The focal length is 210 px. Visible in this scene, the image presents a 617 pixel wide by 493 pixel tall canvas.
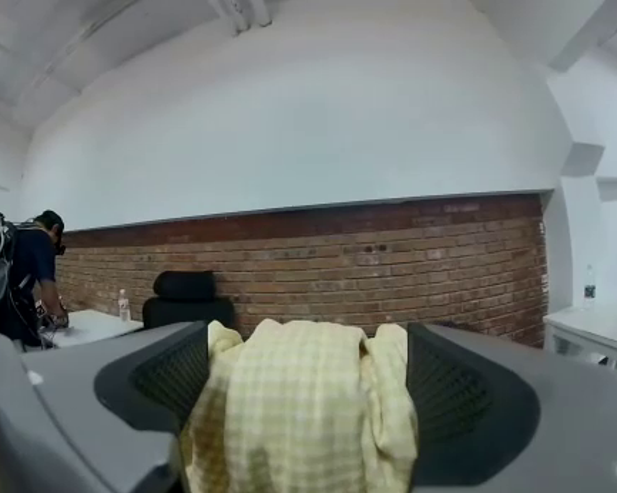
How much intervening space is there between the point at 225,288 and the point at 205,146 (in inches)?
32.52

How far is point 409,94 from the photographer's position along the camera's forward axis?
90.9 cm

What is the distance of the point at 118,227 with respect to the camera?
47.97 inches

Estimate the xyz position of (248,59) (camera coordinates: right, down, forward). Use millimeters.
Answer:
(-382, -1173, 1031)

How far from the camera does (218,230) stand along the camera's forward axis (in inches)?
46.78

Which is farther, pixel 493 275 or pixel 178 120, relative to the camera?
pixel 178 120

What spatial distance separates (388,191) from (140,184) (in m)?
1.487

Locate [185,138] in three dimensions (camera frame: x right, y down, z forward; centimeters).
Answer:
(-74.4, -63.5, 108.8)

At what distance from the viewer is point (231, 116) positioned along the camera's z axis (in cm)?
104.5

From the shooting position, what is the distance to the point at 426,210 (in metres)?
1.026

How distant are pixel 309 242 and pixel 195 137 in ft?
2.997

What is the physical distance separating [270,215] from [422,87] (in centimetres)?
110.5

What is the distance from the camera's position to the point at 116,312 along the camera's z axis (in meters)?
1.325

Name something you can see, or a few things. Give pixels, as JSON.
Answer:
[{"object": "clothing", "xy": [295, 429]}]

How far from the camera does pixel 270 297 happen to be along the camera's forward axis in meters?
1.149

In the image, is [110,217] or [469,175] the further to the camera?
[110,217]

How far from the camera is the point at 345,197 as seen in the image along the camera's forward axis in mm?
975

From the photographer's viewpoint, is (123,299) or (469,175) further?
(123,299)
